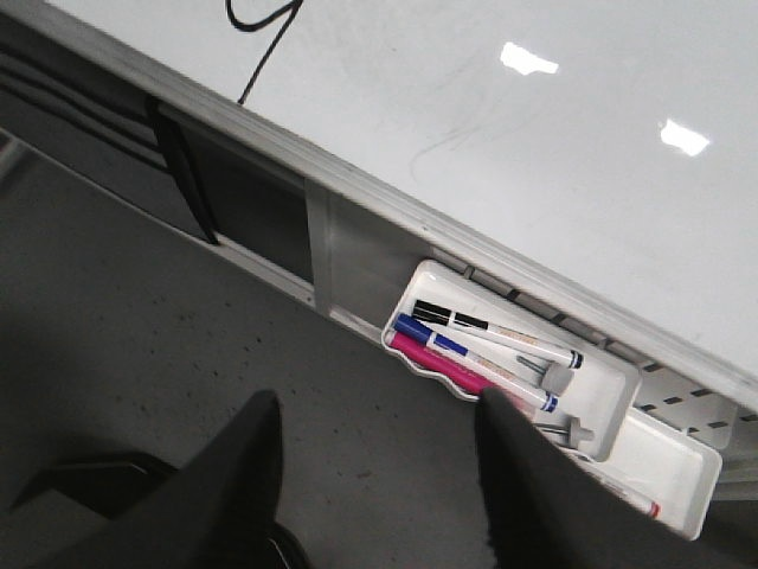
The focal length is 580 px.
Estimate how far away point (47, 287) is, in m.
1.135
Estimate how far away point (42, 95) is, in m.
0.570
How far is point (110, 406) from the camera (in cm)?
106.8
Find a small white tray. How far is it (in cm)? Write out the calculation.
Position in the image: (669, 467)
Edges: (648, 496), (686, 437)
Span in the image = √((686 - 648)² + (496 - 437)²) = 70 px
Physical span ≈ 6.4 cm
Distance = focal length × physical span / span in the image = 580 × 6.4 / 70 = 53.0 cm
